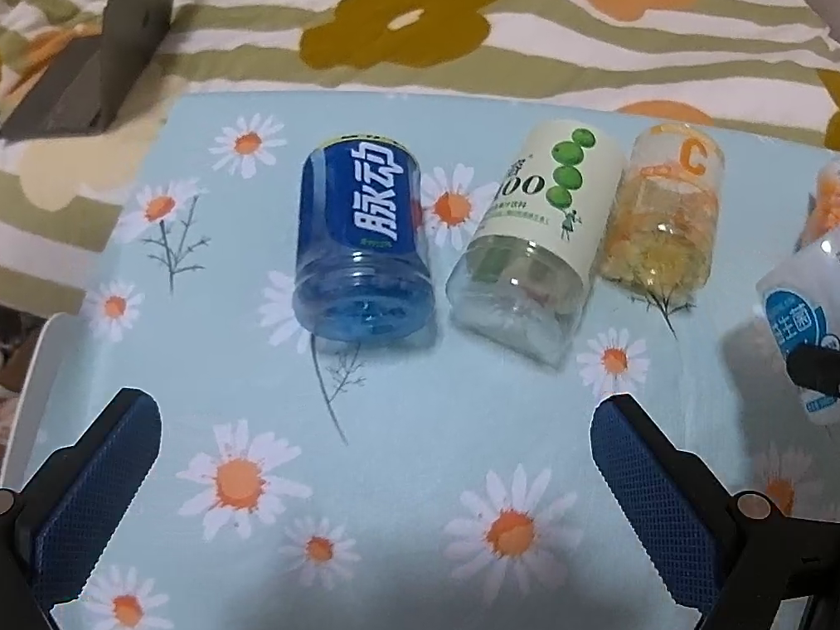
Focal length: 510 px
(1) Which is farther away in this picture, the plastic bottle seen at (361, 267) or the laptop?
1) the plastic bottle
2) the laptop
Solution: 2) the laptop
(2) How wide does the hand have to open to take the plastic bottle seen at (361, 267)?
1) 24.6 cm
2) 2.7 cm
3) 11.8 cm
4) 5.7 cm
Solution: 4) 5.7 cm
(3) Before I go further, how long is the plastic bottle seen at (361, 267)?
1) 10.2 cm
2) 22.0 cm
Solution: 1) 10.2 cm
